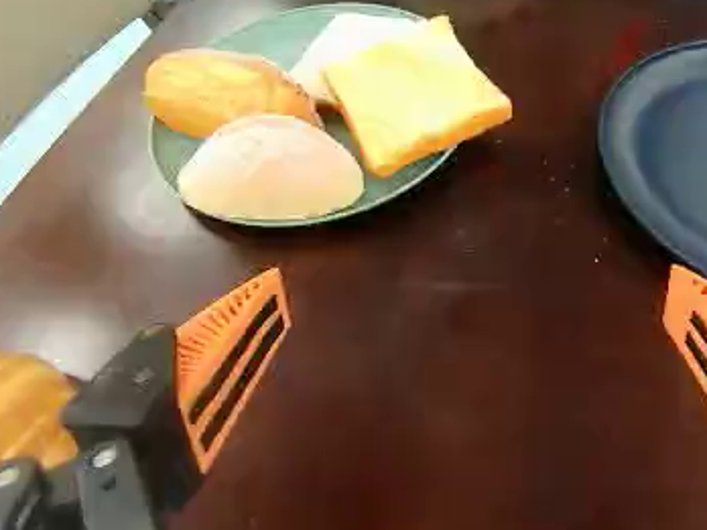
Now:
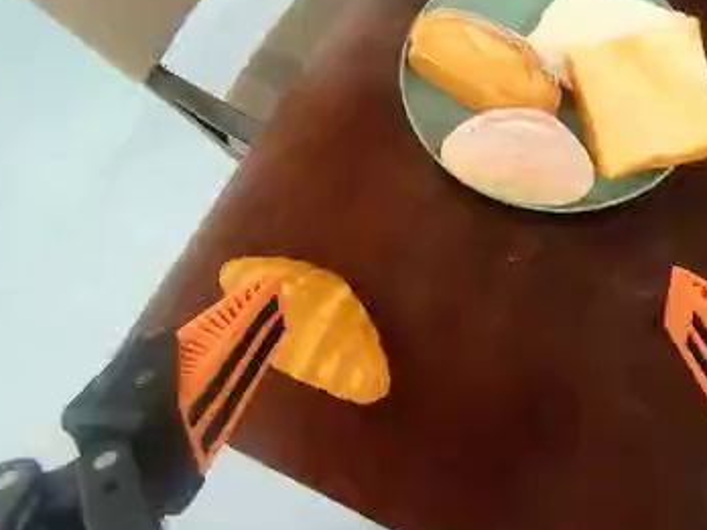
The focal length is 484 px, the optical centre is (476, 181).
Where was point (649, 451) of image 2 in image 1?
[472, 477]
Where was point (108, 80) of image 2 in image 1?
out of view
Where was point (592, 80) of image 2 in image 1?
[346, 85]
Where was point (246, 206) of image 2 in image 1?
out of view
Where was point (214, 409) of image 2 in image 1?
on the gripper
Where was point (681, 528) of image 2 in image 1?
out of view
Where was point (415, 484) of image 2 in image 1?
out of view
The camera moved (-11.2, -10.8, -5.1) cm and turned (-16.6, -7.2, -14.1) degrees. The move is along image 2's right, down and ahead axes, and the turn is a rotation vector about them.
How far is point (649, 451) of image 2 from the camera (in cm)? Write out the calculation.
Match in image 1: (472, 477)
Lens distortion: small
With the camera's turn undone = (472, 477) rotated by (16.6, 7.2, 14.1) degrees = (482, 309)
Disparity in x = 482 - 649 = -167 px
Pixels from centre = 482 - 476 = 6 px
Depth = (focal length * move right - pixels from centre * move ahead) / disparity = (484 * (-11.2) - 6 * (-5.1)) / (-167) = (-5420.8 - (-30.6)) / (-167) = -5390.2 / (-167) = 32.3 cm
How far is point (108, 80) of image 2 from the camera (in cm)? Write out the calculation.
Match in image 1: out of view, so can't triangulate
Estimated depth: about 133.1 cm
